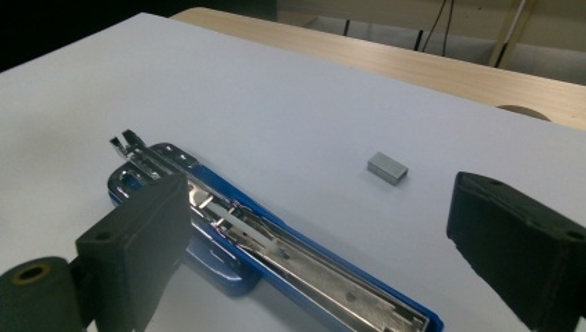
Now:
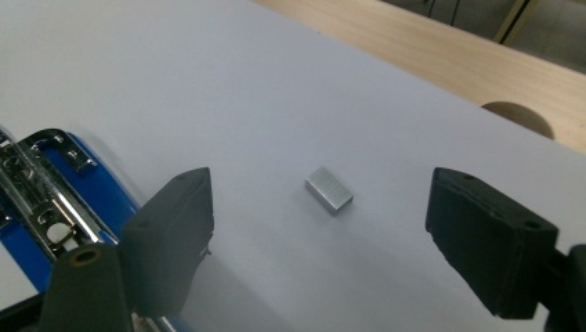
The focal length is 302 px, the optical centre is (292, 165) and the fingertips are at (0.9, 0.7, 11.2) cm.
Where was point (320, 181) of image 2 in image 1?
[380, 161]
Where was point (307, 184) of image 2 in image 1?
[370, 164]
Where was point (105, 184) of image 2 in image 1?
[213, 177]
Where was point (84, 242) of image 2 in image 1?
[227, 206]
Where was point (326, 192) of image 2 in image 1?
[387, 168]
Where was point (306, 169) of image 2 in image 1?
[366, 154]
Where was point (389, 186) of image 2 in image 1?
[433, 161]
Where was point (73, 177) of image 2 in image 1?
[190, 171]
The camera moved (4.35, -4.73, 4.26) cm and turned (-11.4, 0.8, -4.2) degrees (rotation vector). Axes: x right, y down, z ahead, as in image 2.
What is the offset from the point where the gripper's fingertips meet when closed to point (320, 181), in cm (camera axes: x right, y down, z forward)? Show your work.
Same point in image 1: (380, 161)
Lens distortion: small
With the camera's turn undone = (380, 161) rotated by (11.4, -0.8, 4.2) degrees = (379, 107)
Disparity in y = 107 - 181 = -74 px
Pixels from centre = 107 - 165 = -58 px
Depth = (focal length * move down - pixels from centre * move ahead) / disparity = (302 * (-4.73) - (-58) * 4.26) / (-74) = (-1428.46 - (-247.08)) / (-74) = -1181.38 / (-74) = 16.0 cm
Right of the camera = (x - centre x) * depth / focal length = (320 - 292) * 16.0 / 302 = 1.5 cm
Down from the camera = (y - centre y) * depth / focal length = (181 - 165) * 16.0 / 302 = 0.8 cm
From the fingertips = (right, down, depth) - fingertips = (1.5, 0.8, 16.0) - (0.9, 0.7, 11.2) = (0.6, 0.1, 4.8) cm
If I closed now, would that point be between the fingertips? no
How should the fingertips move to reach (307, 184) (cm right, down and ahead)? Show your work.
Same point in image 1: (370, 164)
Lens distortion: small
With the camera's turn undone = (370, 164) rotated by (11.4, -0.8, 4.2) degrees = (369, 109)
Disparity in y = 109 - 184 = -75 px
Pixels from centre = 109 - 165 = -56 px
Depth = (focal length * move down - pixels from centre * move ahead) / disparity = (302 * (-4.73) - (-56) * 4.26) / (-75) = (-1428.46 - (-238.56)) / (-75) = -1189.9 / (-75) = 15.9 cm
Right of the camera = (x - centre x) * depth / focal length = (307 - 292) * 15.9 / 302 = 0.8 cm
Down from the camera = (y - centre y) * depth / focal length = (184 - 165) * 15.9 / 302 = 1.0 cm
From the fingertips = (right, down, depth) - fingertips = (0.8, 1.0, 15.9) - (0.9, 0.7, 11.2) = (-0.1, 0.3, 4.7) cm
If I closed now, would that point be between the fingertips? no
